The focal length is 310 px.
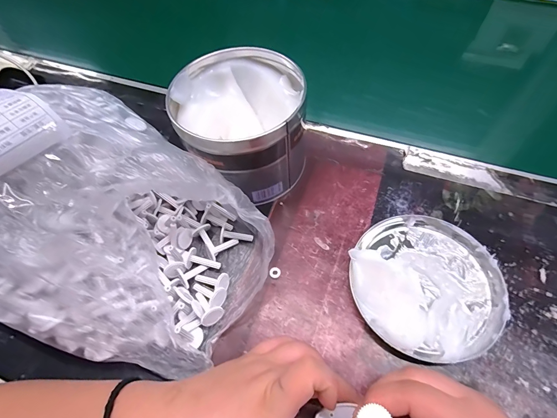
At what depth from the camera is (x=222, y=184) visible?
268 mm

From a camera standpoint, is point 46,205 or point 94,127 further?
point 94,127

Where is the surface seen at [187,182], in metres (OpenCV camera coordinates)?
(-0.073, -0.021, 0.250)

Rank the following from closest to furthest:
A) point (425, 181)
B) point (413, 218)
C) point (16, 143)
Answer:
1. point (16, 143)
2. point (413, 218)
3. point (425, 181)

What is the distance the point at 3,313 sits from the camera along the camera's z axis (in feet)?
0.805

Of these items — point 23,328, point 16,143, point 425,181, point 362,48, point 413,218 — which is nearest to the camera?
point 16,143

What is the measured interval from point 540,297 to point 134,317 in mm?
352

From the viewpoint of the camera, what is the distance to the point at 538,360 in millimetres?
251

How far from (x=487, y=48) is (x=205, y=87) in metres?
0.623

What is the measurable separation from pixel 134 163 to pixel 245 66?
0.542 ft

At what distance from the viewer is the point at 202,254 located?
314mm

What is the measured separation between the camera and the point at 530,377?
24.5 cm

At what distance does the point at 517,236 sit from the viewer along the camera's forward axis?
30.5 cm

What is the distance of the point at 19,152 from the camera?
218 mm

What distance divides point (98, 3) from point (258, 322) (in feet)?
4.324

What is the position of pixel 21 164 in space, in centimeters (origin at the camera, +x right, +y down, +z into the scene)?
(-18.3, -3.2, 22.0)

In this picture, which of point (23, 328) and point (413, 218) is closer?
point (23, 328)

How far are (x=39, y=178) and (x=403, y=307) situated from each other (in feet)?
0.987

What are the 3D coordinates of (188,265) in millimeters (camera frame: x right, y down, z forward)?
(-87, 54, 299)

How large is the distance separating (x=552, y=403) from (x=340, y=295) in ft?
0.559

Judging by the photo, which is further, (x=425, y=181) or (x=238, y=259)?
(x=425, y=181)

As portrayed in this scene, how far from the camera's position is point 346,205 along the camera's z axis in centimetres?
33.3

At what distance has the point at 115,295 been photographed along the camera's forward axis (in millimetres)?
265
